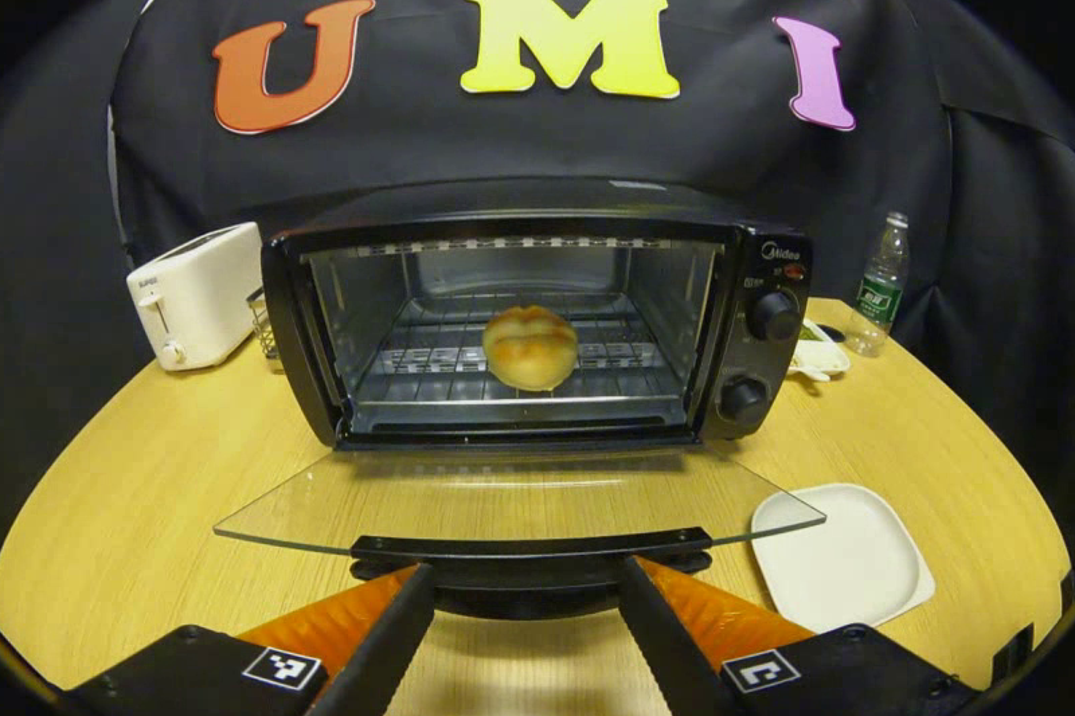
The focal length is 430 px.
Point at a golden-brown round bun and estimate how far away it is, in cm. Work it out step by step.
Pixel: (526, 337)
Opposite edges: (484, 348), (577, 348)
Apparent size = 577 − 484 = 93 px
Actual size ≈ 6.4 cm
Distance = focal length × actual size ÷ apparent size = 430 × 6.4 ÷ 93 = 29.6 cm
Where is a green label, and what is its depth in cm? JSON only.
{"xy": [879, 293], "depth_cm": 39.0}
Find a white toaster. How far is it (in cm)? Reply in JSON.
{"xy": [192, 286], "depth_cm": 36.9}
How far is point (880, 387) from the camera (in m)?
0.383
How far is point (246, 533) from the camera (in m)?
0.244
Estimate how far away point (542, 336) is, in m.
0.288
